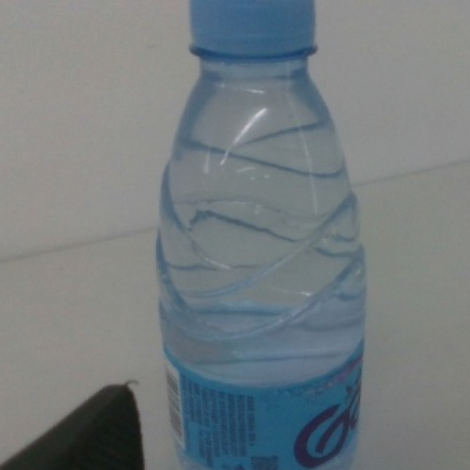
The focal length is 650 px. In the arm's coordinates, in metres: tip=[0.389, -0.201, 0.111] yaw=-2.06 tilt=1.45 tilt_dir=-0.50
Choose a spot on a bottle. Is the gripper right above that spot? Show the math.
Bottle: pixel (265, 289)
Going straight down, the gripper lands: below the image
Error right in the image ≈ -0.018 m
Error up in the image ≈ 0.065 m
Image right, in the arm's axes = (cos(yaw), sin(yaw)) = (cos(-2.06), sin(-2.06)) = (-0.470, -0.883)
Image up, in the arm's axes = (-sin(yaw), cos(yaw)) = (0.883, -0.470)
Move = error right × image right + error up × image up = -0.018 × (-0.470, -0.883) + 0.065 × (0.883, -0.470) = (0.066, -0.015) m
Goal = tip + move = (0.389, -0.201) + (0.066, -0.015) = (0.455, -0.216) m
Distance to move = √(0.066² + (-0.015)²) = 0.068 m
Lined up (within 0.02 m)? 0.068 ≥ 0.02, so no
